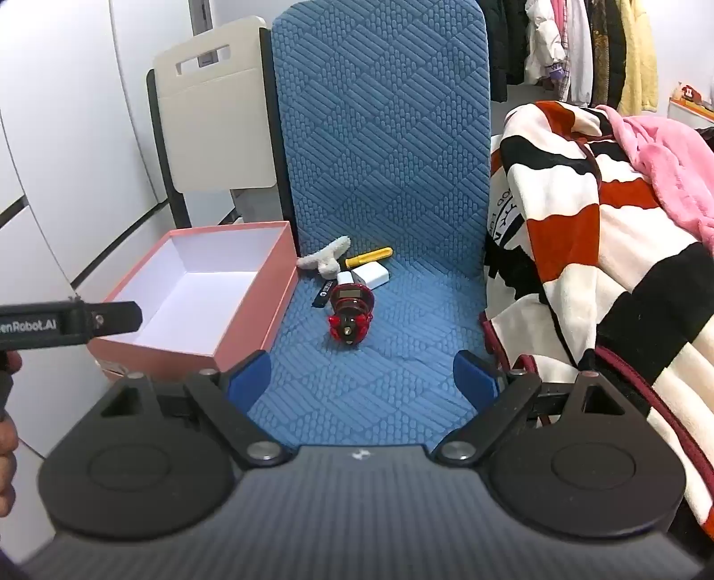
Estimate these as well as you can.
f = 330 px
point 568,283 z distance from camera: 0.282 m
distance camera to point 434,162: 0.508 m
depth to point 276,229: 0.618 m
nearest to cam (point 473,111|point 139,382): point 139,382
